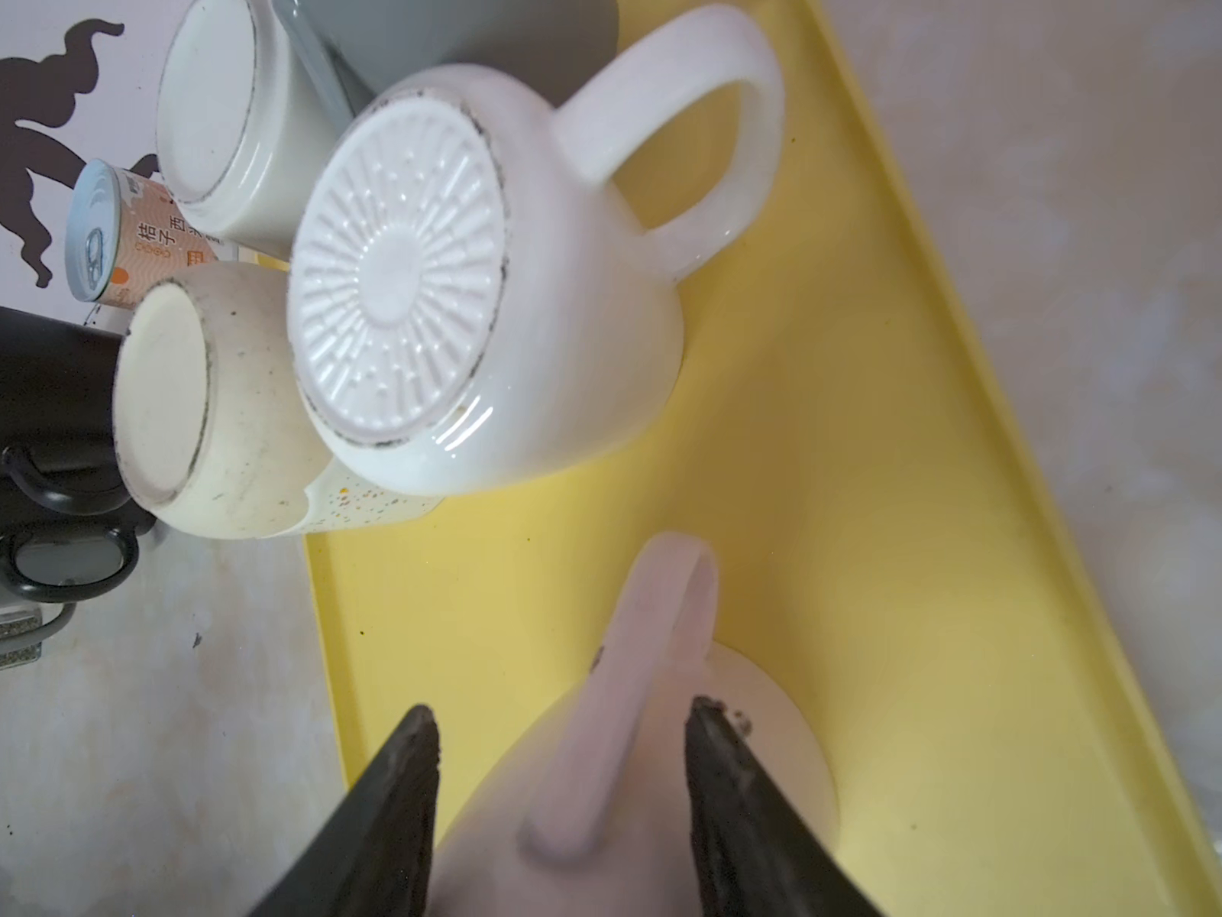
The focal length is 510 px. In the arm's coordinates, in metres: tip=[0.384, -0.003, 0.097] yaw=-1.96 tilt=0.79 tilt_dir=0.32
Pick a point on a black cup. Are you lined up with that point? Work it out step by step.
Black cup: pixel (31, 367)
Spot straight below the gripper: (692, 627)
Gap right in the picture ≈ -0.311 m
Gap up in the picture ≈ 0.100 m
Picture right, in the arm's axes = (cos(yaw), sin(yaw)) = (cos(-1.96), sin(-1.96)) = (-0.379, -0.925)
Picture up, in the arm's axes = (-sin(yaw), cos(yaw)) = (0.925, -0.379)
Move = gap right · picture right + gap up · picture up = -0.311 · (-0.379, -0.925) + 0.100 · (0.925, -0.379) = (0.210, 0.250) m
Target = tip + move = (0.384, -0.003) + (0.210, 0.250) = (0.594, 0.247) m
Distance to move = √(0.210² + 0.250²) = 0.326 m
Lined up (within 0.02 m)? 0.326 ≥ 0.02, so no
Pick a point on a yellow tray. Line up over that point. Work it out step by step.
Yellow tray: pixel (831, 450)
Spot straight below the gripper: (692, 627)
Gap right in the picture ≈ 0.042 m
Gap up in the picture ≈ 0.051 m
Picture right, in the arm's axes = (cos(yaw), sin(yaw)) = (cos(-1.96), sin(-1.96)) = (-0.379, -0.925)
Picture up, in the arm's axes = (-sin(yaw), cos(yaw)) = (0.925, -0.379)
Move = gap right · picture right + gap up · picture up = 0.042 · (-0.379, -0.925) + 0.051 · (0.925, -0.379) = (0.031, -0.058) m
Target = tip + move = (0.384, -0.003) + (0.031, -0.058) = (0.415, -0.061) m
Distance to move = √(0.031² + (-0.058)²) = 0.066 m
Lined up to begin with (within 0.02 m)? 0.066 ≥ 0.02, so no
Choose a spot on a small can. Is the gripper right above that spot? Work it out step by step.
Small can: pixel (133, 240)
Spot straight below the gripper: (692, 627)
Gap right in the picture ≈ -0.284 m
Gap up in the picture ≈ 0.169 m
Picture right, in the arm's axes = (cos(yaw), sin(yaw)) = (cos(-1.96), sin(-1.96)) = (-0.379, -0.925)
Picture up, in the arm's axes = (-sin(yaw), cos(yaw)) = (0.925, -0.379)
Move = gap right · picture right + gap up · picture up = -0.284 · (-0.379, -0.925) + 0.169 · (0.925, -0.379) = (0.264, 0.199) m
Target = tip + move = (0.384, -0.003) + (0.264, 0.199) = (0.648, 0.196) m
Distance to move = √(0.264² + 0.199²) = 0.331 m
Lined up (within 0.02 m)? 0.331 ≥ 0.02, so no
